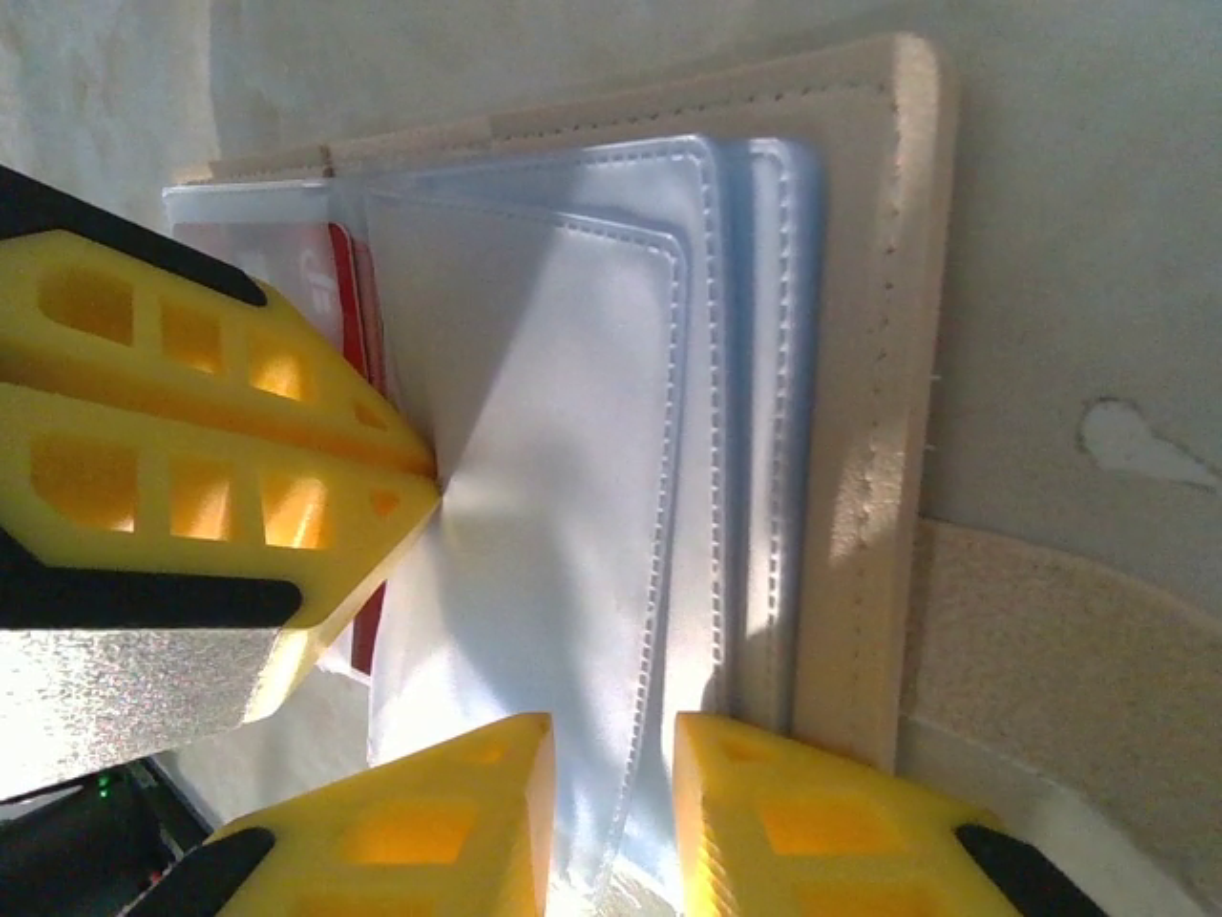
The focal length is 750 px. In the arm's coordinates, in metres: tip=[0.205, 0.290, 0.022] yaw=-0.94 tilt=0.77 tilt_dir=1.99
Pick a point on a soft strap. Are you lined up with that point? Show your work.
Soft strap: at (1070, 650)
Where the gripper would land if it went straight down: (650, 726)
Error right in the image ≈ 0.044 m
Error up in the image ≈ 0.026 m
Image right, in the arm's axes = (cos(yaw), sin(yaw)) = (cos(-0.94), sin(-0.94)) = (0.590, -0.808)
Image up, in the arm's axes = (-sin(yaw), cos(yaw)) = (0.808, 0.590)
Move = error right × image right + error up × image up = 0.044 × (0.590, -0.808) + 0.026 × (0.808, 0.590) = (0.047, -0.020) m
New position = tip + move = (0.205, 0.290) + (0.047, -0.020) = (0.252, 0.270) m
Length of the move = √(0.047² + (-0.020)²) = 0.051 m
Lined up (within 0.02 m)? 0.051 ≥ 0.02, so no
